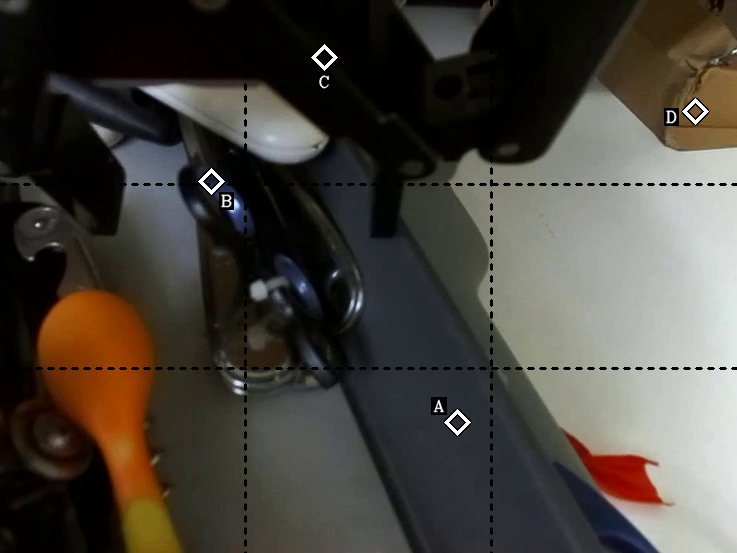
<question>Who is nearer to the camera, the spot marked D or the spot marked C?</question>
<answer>spot marked C</answer>
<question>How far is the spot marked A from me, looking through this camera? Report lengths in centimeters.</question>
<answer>13.9</answer>
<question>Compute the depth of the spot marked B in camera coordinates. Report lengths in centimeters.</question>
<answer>16.2</answer>
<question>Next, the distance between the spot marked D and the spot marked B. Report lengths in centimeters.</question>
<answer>31.0</answer>
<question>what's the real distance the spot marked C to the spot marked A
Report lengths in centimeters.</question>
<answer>9.4</answer>
